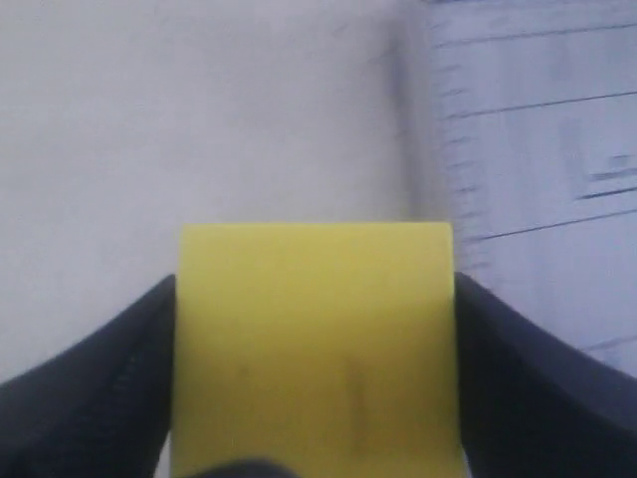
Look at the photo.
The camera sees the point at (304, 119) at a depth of 0.24 metres.
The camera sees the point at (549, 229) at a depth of 0.20 metres.
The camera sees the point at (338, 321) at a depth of 0.11 metres.
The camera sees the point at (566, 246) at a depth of 0.20 metres.
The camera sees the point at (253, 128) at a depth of 0.23 metres.
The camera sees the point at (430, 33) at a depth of 0.21 metres.
